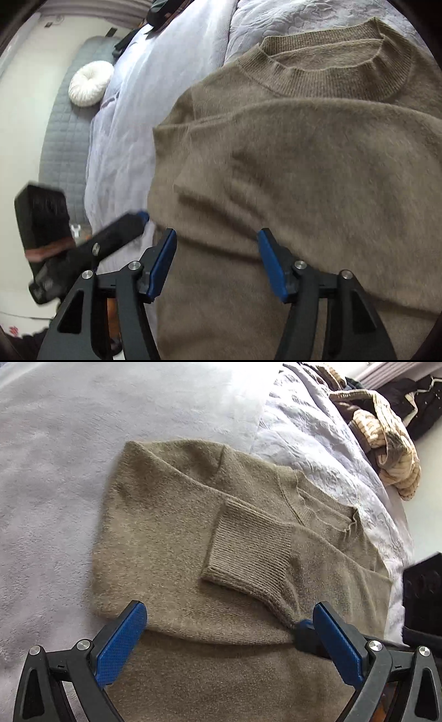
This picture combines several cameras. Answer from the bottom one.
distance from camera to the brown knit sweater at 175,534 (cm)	15
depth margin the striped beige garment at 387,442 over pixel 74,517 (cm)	24
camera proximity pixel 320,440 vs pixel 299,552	pixel 299,552
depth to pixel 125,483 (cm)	14
